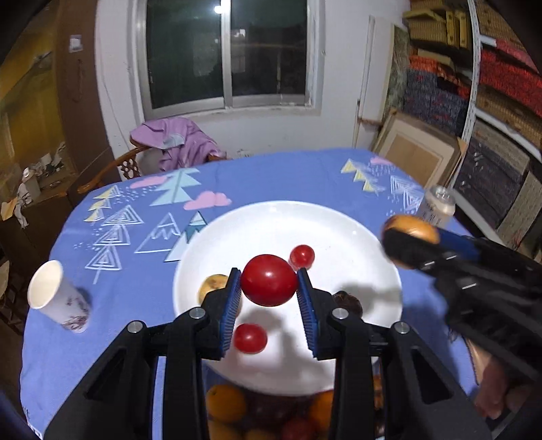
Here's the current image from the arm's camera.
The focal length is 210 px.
Tell me whether the spot at 277,149 is closer to the camera than the lilac garment seen at 178,142. True or false? false
In this picture, how far from the camera is the wide white plate seen at 338,233? Round it. Tell me briefly. It's roughly 29 cm from the lens.
Give me the depth of the yellowish fruit seen at 212,284. Round it. Tell me briefly. Roughly 19 cm from the viewpoint.
Please determine how far apart the wide white plate seen at 338,233 and the lilac garment seen at 178,142 are. Round it. Tell me briefly. Roughly 86 cm in a straight line.
The large red tomato seen at 269,280 from the held fruit seen at 302,255, distance? Round it. Tell me briefly. Somewhere around 14 cm.
